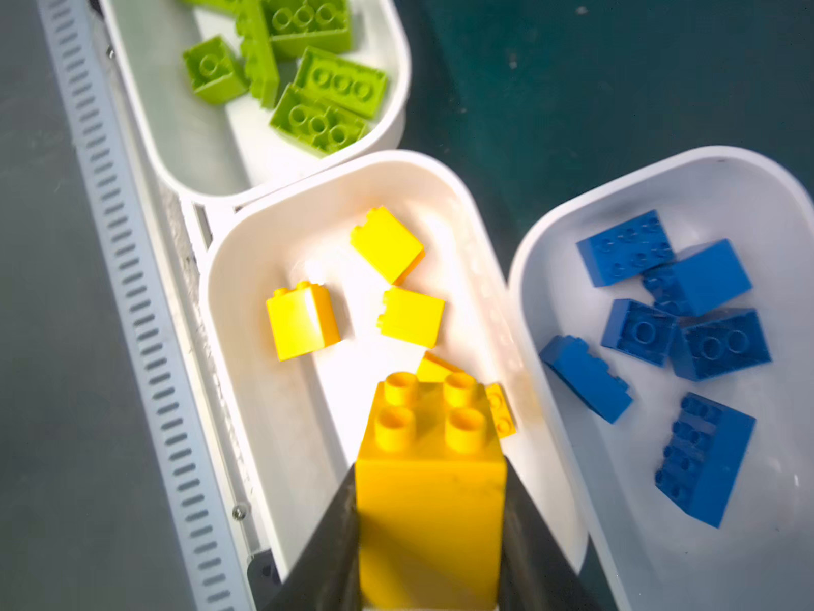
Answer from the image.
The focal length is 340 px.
**Guess how far the chunky yellow lego @ x=430, y=476 is from the lens. Answer in a sentence.**
From the viewpoint of this photo, the chunky yellow lego @ x=430, y=476 is 7.2 cm away.

**To point my fingers straight at the chunky yellow lego @ x=430, y=476, up or down in my image? Answer in a sentence.**
To line up on the chunky yellow lego @ x=430, y=476, the camera view shows the gripper should go up.

**how much do we shift the wrist sideways to center the fingers on the chunky yellow lego @ x=430, y=476
Answer in a sentence.**
In the left-right direction, the chunky yellow lego @ x=430, y=476 is displaced from the claw by 0.3 cm to the right.

